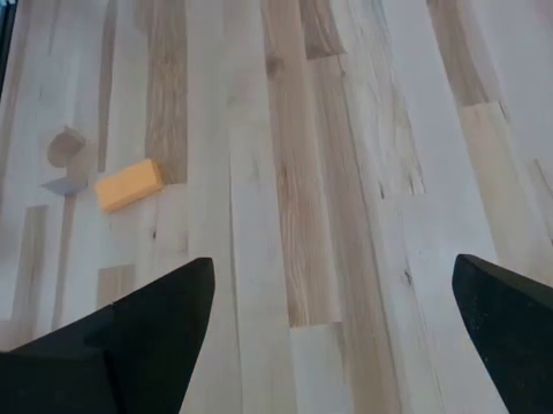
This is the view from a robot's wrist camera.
How far does pixel (149,122) lie from the point of view of this shot? Answer in a sentence.
Answer:
The camera sees pixel (149,122) at a depth of 404 mm.
How far does pixel (241,366) lie from the point of view of this shot? Answer in a sentence.
Answer:
The camera sees pixel (241,366) at a depth of 306 mm.
How far does pixel (480,335) lie from the point of view of this shot? Answer in a sentence.
Answer:
The camera sees pixel (480,335) at a depth of 88 mm.
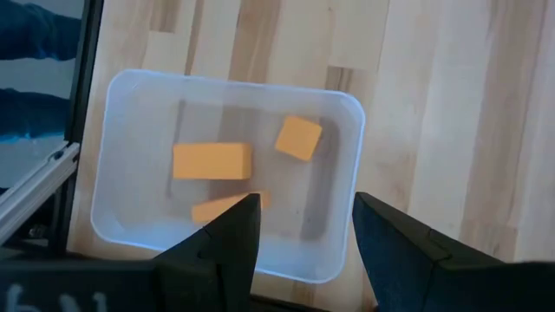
How far does pixel (423,155) lie from the point of view of this shot? Answer in a sentence.
Answer:
The camera sees pixel (423,155) at a depth of 238 mm.
How far does pixel (277,203) lie from the point of view of this shot? Answer in a sentence.
Answer:
The camera sees pixel (277,203) at a depth of 254 mm.
How far does pixel (29,200) lie from the point of view of this shot? Answer in a sentence.
Answer:
The camera sees pixel (29,200) at a depth of 243 mm.
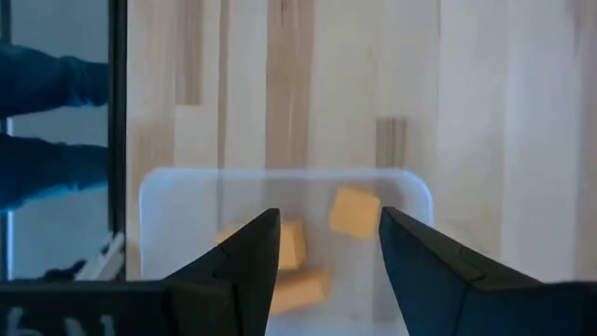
How far does pixel (363,299) lie from the point of view of this shot? Answer in a sentence.
Answer:
The camera sees pixel (363,299) at a depth of 234 mm.
How far does pixel (453,20) lie from the point of view of this shot? Answer in a sentence.
Answer:
The camera sees pixel (453,20) at a depth of 215 mm.
How far does pixel (561,97) lie from the point of view of this shot? Answer in a sentence.
Answer:
The camera sees pixel (561,97) at a depth of 200 mm.
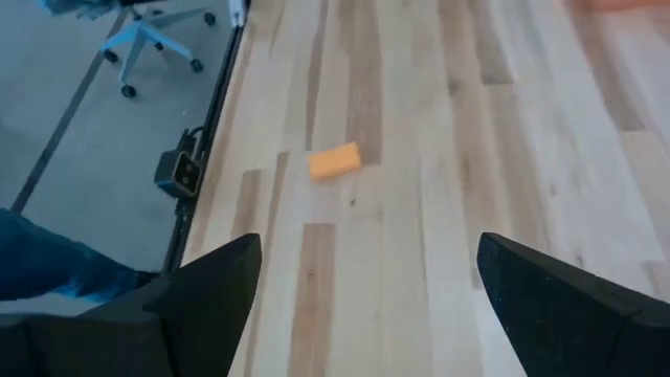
How far does pixel (463,180) lie from the point of view of this shot? Answer in a sentence.
Answer:
The camera sees pixel (463,180) at a depth of 382 mm.
How far does pixel (188,136) lie from the point of view of this shot? Answer in a sentence.
Answer:
The camera sees pixel (188,136) at a depth of 434 mm.
How far does pixel (123,26) lie from the point of view of this shot? Answer in a sentence.
Answer:
The camera sees pixel (123,26) at a depth of 2193 mm.
